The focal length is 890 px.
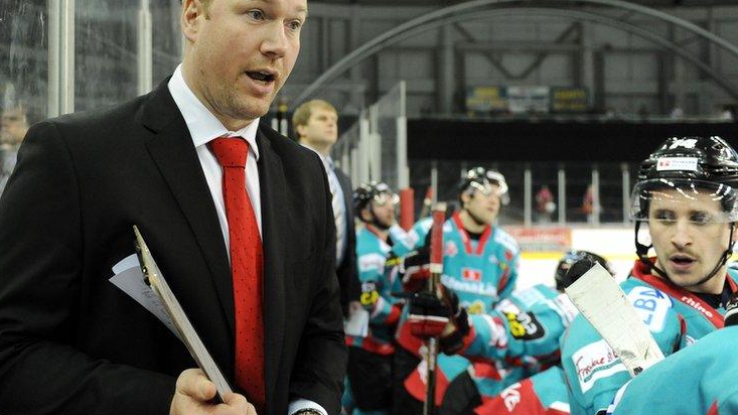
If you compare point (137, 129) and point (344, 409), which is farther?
point (344, 409)

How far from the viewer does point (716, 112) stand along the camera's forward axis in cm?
1729

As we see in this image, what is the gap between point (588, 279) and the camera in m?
1.32

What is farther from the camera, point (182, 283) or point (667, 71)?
point (667, 71)

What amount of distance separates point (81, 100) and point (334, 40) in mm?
15901

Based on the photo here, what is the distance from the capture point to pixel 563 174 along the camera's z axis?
12.5 meters

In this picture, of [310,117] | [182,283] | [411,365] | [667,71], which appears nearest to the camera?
[182,283]

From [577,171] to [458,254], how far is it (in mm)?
8310

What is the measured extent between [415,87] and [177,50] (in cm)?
1448

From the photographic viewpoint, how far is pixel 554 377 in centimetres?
203

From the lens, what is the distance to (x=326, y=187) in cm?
134

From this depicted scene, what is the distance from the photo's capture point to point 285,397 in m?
1.16

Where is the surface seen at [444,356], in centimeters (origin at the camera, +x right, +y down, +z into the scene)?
(32, 63, 376)

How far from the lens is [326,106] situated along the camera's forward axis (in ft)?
11.4

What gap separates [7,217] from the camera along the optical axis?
3.20ft

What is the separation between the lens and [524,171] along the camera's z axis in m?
12.6

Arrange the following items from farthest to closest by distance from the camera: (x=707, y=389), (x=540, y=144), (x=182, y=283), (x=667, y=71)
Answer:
(x=667, y=71)
(x=540, y=144)
(x=182, y=283)
(x=707, y=389)

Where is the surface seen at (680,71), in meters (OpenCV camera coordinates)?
(6.21, -2.73, 17.93)

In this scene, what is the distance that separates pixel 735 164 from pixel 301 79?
15517mm

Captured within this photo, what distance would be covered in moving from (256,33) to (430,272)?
2.13 meters

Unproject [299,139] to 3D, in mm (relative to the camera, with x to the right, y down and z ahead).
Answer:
(-285, -279, 3625)

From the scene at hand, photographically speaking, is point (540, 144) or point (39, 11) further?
point (540, 144)

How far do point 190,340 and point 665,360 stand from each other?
1.50 feet
